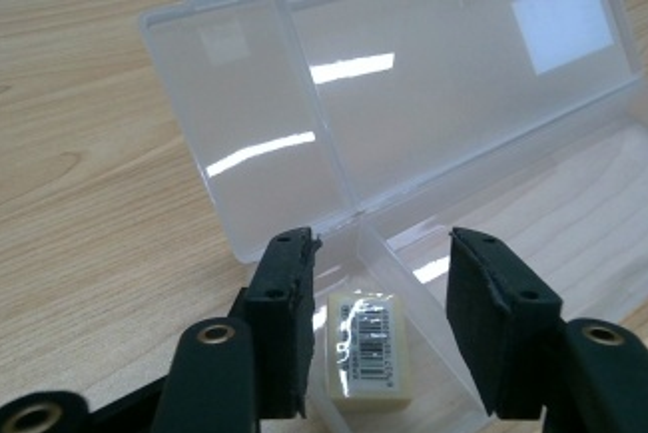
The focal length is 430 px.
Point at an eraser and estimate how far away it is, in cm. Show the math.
Position in the image: (369, 386)
Endpoints: (367, 294), (367, 410)
Apparent size = 410 - 294 = 116 px
True size: about 3.3 cm
Depth = focal length * true size / apparent size = 430 * 3.3 / 116 = 12.2 cm
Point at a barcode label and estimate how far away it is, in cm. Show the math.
Position in the image: (365, 324)
Endpoints: (363, 300), (369, 390)
Apparent size = sqrt((369 - 363)^2 + (390 - 300)^2) = 90 px
True size: about 2.6 cm
Depth = focal length * true size / apparent size = 430 * 2.6 / 90 = 12.4 cm
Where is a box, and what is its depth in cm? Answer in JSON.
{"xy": [393, 120], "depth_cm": 14.9}
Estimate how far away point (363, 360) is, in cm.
12.2
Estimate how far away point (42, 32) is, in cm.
23.3
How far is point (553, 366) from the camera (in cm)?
7.1
